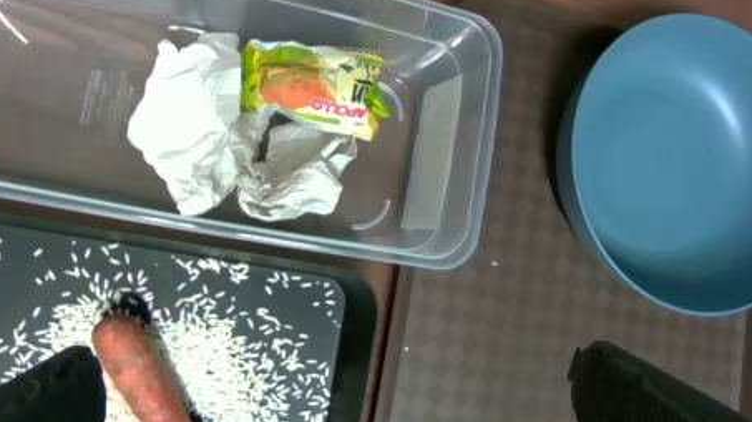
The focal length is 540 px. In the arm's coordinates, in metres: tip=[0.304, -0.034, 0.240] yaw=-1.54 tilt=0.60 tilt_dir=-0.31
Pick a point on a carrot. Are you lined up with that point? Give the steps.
Carrot: pixel (125, 349)
Going straight down, the gripper lands at: (241, 278)
Gap right in the picture ~ -0.063 m
Gap up in the picture ~ -0.037 m
Picture right, in the arm's axes = (cos(yaw), sin(yaw)) = (cos(-1.54), sin(-1.54)) = (0.031, -1.000)
Picture up, in the arm's axes = (-sin(yaw), cos(yaw)) = (1.000, 0.031)
Move = gap right * picture right + gap up * picture up = -0.063 * (0.031, -1.000) + (-0.037) * (1.000, 0.031) = (-0.039, 0.062) m
Goal = tip + move = (0.304, -0.034) + (-0.039, 0.062) = (0.265, 0.028) m
Distance to move = sqrt((-0.039)**2 + 0.062**2) = 0.073 m
Lined up (within 0.02 m)? 0.073 >= 0.02, so no
